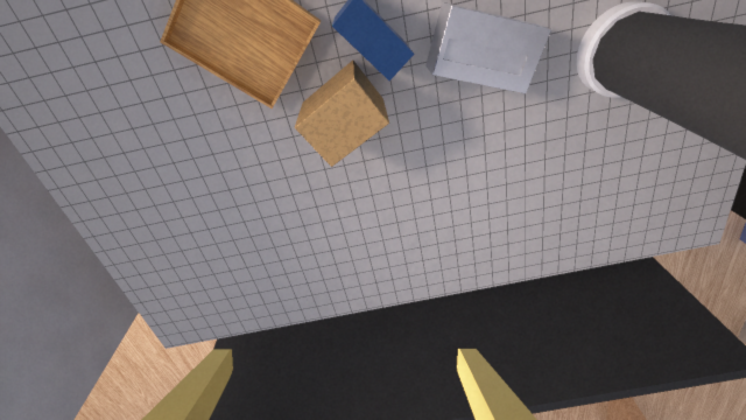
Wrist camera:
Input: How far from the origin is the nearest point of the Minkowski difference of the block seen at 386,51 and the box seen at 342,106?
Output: Approx. 0.7 inches.
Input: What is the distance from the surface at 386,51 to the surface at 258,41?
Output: Approx. 5.4 inches.
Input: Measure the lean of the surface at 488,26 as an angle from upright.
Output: Approx. 90°.
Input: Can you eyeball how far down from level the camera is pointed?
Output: Approx. 58°.
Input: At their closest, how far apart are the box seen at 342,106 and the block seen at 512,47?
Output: Approx. 2.2 inches.
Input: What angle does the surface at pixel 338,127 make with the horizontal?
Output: Approx. 0°.
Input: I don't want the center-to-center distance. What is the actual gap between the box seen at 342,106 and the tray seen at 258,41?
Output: Approx. 0.9 inches.
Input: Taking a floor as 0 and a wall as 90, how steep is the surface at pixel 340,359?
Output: Approx. 90°.
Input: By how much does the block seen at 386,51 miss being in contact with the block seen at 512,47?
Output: Approx. 1.1 inches.
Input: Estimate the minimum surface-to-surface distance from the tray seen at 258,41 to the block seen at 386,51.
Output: Approx. 0.5 inches.
